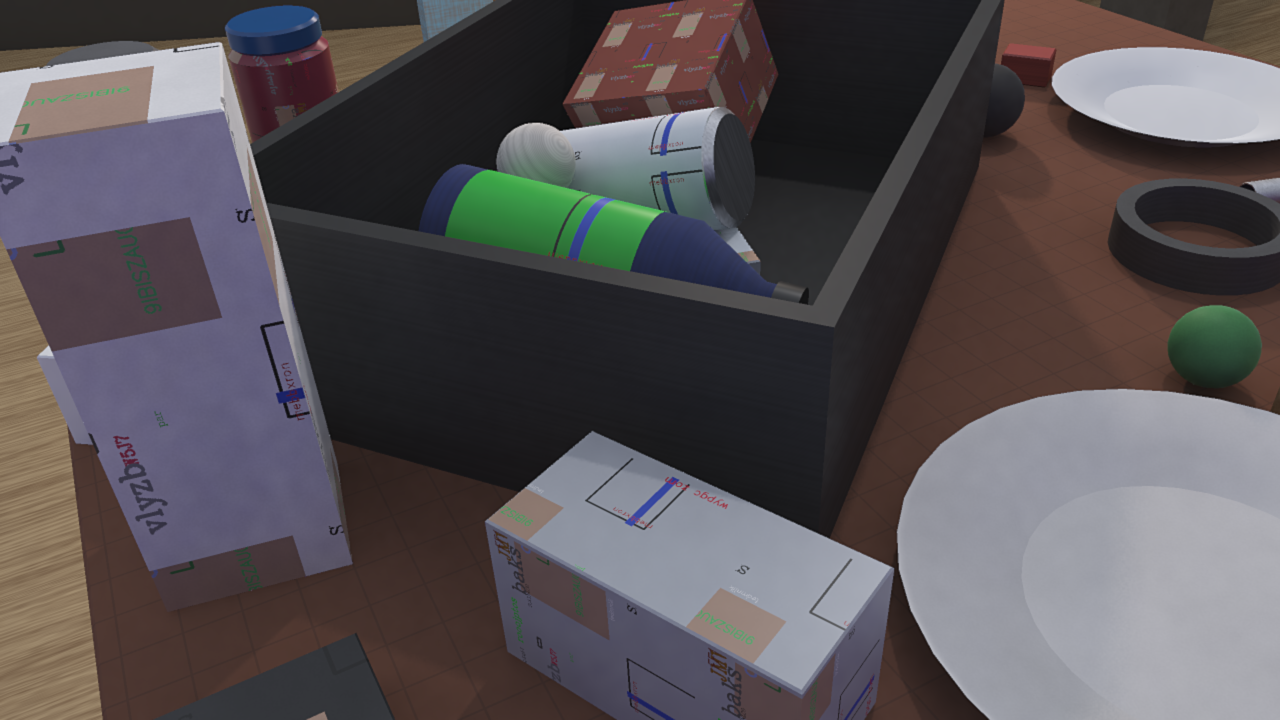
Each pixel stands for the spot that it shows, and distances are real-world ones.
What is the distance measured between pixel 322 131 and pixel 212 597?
0.778ft

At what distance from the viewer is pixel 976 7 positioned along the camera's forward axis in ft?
2.15

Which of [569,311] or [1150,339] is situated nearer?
[569,311]

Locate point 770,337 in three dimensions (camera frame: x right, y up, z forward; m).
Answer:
(0.046, 0.008, 0.370)

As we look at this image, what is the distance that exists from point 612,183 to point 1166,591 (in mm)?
334

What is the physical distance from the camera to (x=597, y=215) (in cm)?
50.4

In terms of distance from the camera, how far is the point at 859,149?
0.74m

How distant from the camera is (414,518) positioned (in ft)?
1.52

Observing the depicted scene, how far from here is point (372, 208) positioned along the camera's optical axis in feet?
1.92

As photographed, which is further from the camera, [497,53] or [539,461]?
[497,53]

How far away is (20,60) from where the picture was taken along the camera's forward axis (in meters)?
3.68

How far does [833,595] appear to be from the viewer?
327mm

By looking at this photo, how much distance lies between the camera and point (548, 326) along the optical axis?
1.346 feet

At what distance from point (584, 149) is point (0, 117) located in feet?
1.03

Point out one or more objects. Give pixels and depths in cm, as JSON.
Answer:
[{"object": "ball", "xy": [1214, 346], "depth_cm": 49.0}, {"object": "box", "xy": [171, 316], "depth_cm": 35.6}]

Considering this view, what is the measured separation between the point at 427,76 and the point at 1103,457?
41.0 cm

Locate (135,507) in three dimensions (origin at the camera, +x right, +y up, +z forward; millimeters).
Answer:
(-187, -55, 392)
